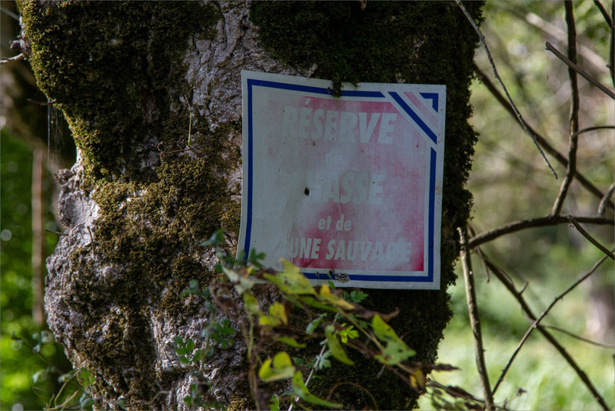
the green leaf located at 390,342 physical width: 0.041 metres
